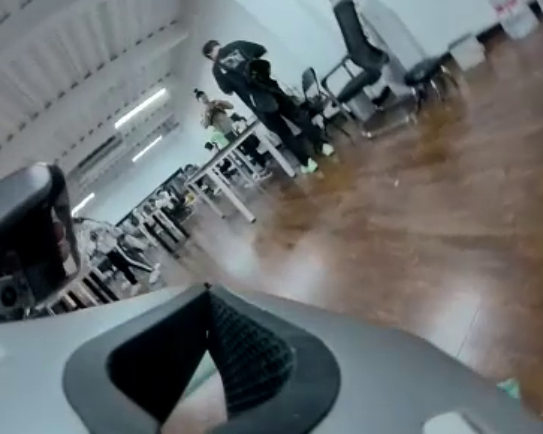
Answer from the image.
the spot at pixel (406, 102) range from camera	5.6 feet.
the spot at pixel (226, 23) range from camera	7.6 feet.
the spot at pixel (133, 2) range from camera	5.3 feet.
the spot at pixel (284, 195) range from camera	7.3 feet.
the spot at pixel (335, 78) range from camera	7.2 feet.
the spot at pixel (81, 105) range from camera	7.0 feet.
camera range to the spot at pixel (323, 168)	6.7 feet.
